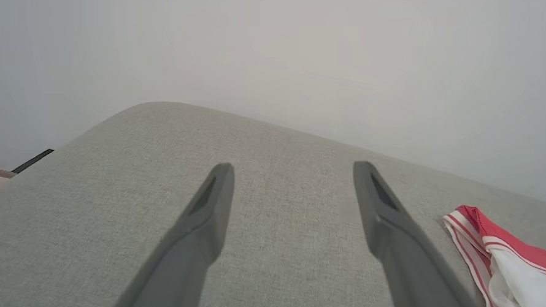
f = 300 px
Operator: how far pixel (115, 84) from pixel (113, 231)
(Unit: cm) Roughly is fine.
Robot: It's about 50 centimetres.
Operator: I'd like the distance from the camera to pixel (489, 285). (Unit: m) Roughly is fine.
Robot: Roughly 0.28 metres from the viewpoint.
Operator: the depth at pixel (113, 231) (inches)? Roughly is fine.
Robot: About 11 inches from the camera.
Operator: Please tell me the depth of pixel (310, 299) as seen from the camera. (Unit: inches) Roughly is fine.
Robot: Pixel (310, 299) sits about 10 inches away.
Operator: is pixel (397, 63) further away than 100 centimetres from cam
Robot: No.
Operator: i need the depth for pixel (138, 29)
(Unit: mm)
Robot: Maybe 605 millimetres.
